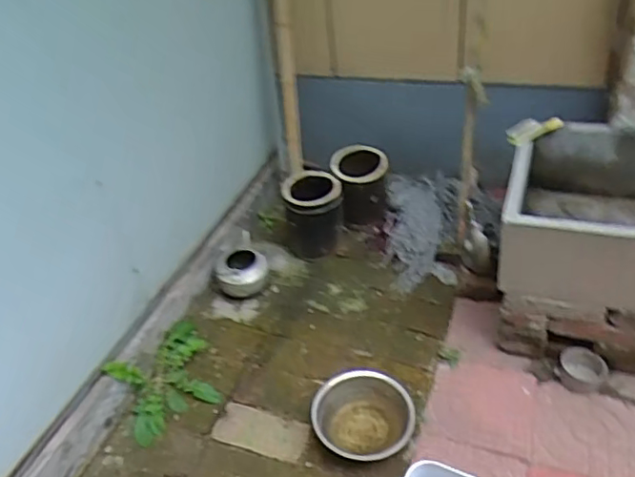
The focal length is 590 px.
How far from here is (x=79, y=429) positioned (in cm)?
136.7

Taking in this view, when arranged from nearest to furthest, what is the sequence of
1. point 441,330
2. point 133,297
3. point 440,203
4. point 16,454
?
1. point 16,454
2. point 133,297
3. point 441,330
4. point 440,203

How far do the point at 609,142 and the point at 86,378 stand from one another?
146.3cm

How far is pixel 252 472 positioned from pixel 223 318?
495 mm

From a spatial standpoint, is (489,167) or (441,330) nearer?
(441,330)

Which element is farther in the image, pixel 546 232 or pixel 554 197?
pixel 554 197

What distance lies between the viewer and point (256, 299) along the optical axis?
1.790 metres

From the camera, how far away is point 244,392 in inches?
60.47

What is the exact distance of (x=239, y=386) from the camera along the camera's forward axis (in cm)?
154.9

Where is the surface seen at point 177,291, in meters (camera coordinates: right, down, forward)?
(-0.403, 0.153, 1.698)

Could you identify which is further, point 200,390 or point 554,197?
point 554,197

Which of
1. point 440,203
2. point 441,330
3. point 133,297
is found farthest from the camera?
point 440,203

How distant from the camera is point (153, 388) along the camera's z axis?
5.015 ft

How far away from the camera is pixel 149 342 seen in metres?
1.558

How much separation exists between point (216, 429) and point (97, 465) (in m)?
0.285

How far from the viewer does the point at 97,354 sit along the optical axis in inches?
56.41

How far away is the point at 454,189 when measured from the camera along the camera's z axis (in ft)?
6.090

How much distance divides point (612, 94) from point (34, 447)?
1743 mm

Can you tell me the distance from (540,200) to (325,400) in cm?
85.2

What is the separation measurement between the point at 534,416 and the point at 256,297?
2.766ft

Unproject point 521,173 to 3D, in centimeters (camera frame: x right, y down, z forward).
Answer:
(50.7, -16.3, 146.5)

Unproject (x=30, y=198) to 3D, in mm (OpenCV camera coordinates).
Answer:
(-1169, -161, 2394)

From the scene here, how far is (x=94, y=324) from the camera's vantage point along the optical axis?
1444mm
